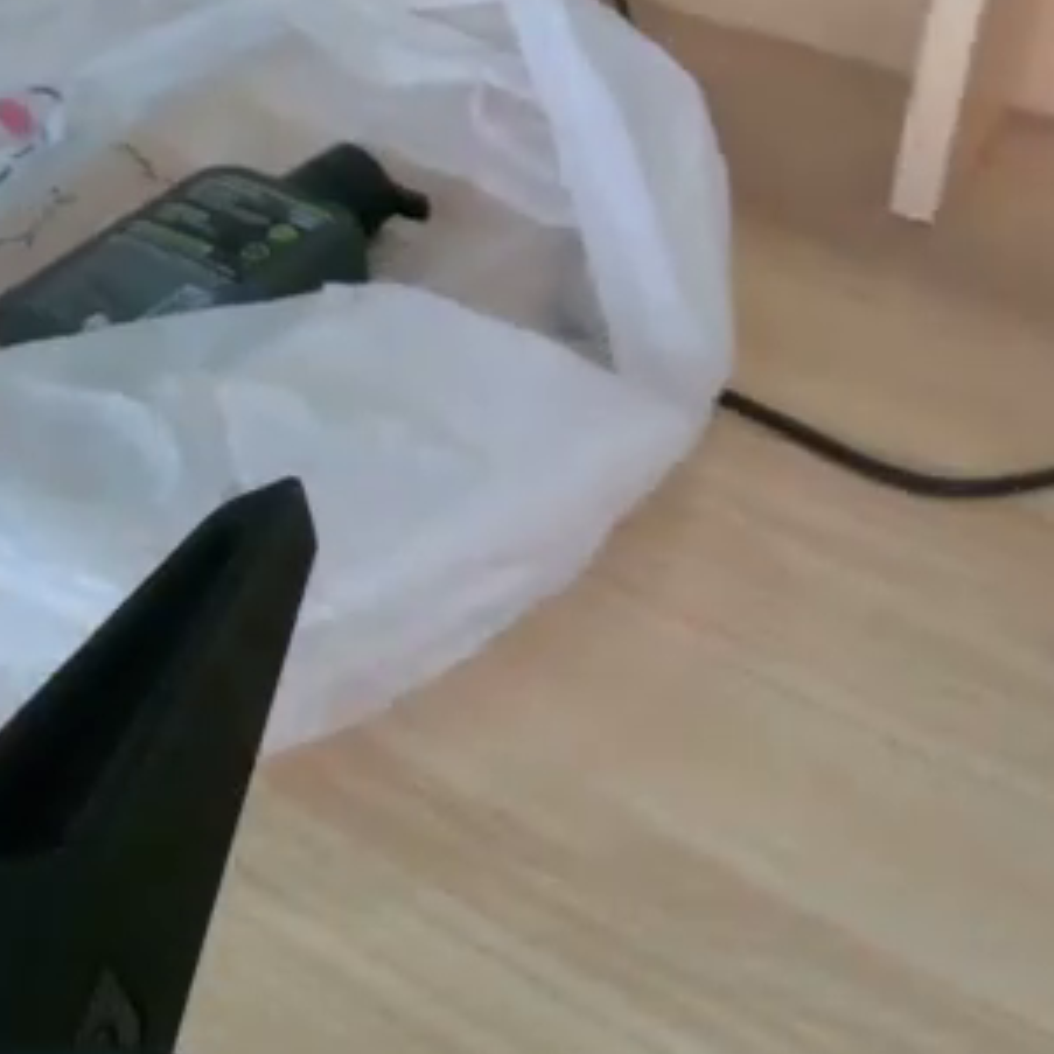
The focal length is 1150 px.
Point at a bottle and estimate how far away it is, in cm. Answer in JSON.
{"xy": [243, 239], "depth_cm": 34.0}
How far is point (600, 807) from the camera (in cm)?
26.6
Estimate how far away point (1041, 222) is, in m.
0.426
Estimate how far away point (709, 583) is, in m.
0.309
